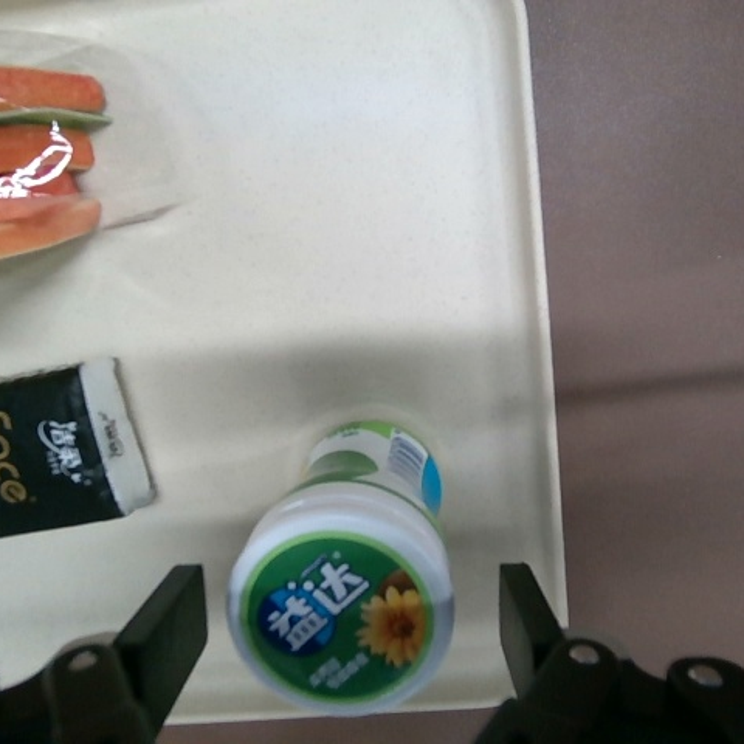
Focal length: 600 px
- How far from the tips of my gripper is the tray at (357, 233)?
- roughly 11.0 centimetres
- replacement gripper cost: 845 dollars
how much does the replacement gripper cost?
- 845 dollars
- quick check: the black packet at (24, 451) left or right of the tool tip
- I'd say left.
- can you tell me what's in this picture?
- a cream tray on a brownish surface holds a white bottle with a green flower label on top, a black packet, and some orange and green pieces in clear plastic, with two dark gripper fingers at the bottom.
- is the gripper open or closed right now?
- it's open, with its two fingers spread apart.
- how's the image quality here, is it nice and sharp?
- it's a bit soft and grainy, but everything is still easy to make out.
